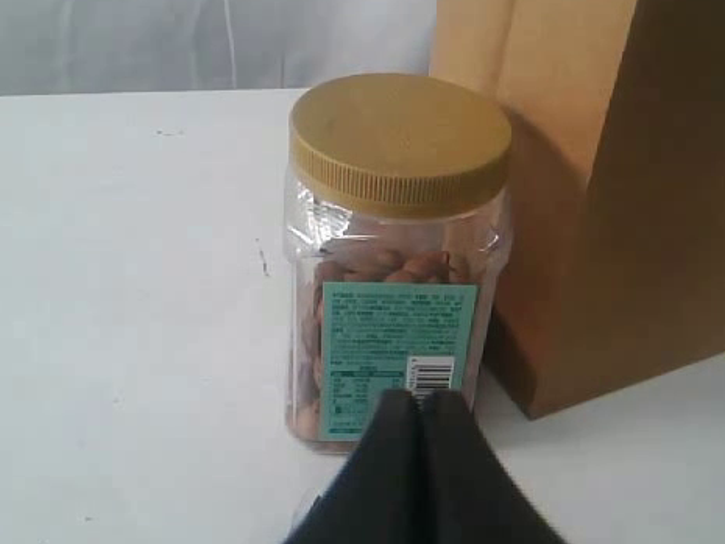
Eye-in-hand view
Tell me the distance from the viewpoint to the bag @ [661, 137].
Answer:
Looks like 29.6 cm.
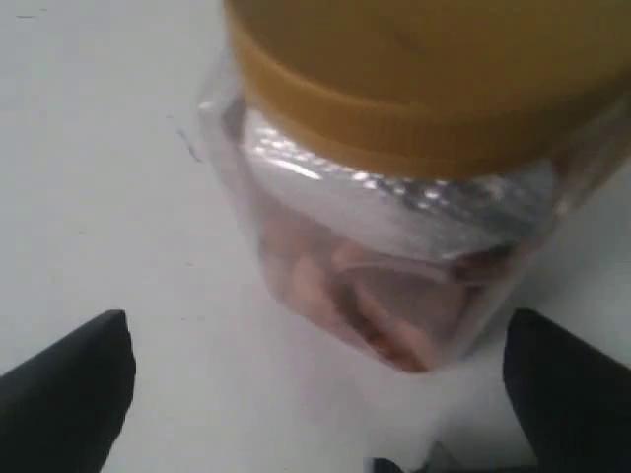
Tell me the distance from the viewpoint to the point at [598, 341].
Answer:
Looks like 20.0 cm.
